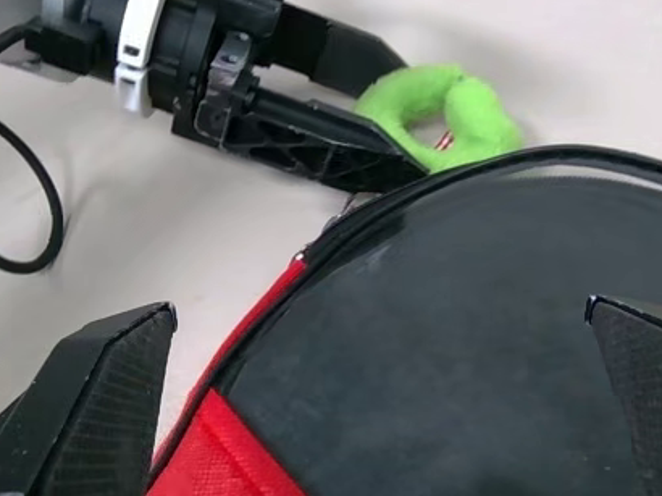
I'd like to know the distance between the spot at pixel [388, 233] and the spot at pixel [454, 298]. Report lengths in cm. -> 3.3 centimeters
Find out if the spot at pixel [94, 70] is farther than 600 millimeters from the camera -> no
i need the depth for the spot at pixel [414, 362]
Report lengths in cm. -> 19.5 centimeters
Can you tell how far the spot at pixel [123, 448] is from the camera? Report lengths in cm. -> 7.8 centimeters
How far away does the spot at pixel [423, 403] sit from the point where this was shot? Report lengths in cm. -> 18.7 centimeters
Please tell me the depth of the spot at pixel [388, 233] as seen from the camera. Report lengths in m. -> 0.221 meters
